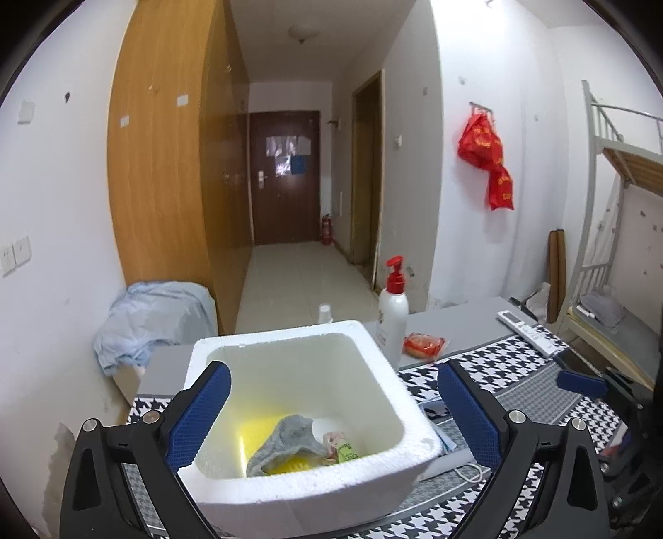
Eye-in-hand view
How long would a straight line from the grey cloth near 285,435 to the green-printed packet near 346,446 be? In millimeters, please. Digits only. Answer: 72
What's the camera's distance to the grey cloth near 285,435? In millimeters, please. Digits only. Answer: 250
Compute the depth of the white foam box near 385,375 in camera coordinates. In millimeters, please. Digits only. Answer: 199
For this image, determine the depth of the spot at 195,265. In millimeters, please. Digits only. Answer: 1231
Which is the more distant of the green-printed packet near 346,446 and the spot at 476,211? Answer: spot at 476,211
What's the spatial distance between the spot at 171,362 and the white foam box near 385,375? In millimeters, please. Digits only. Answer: 427
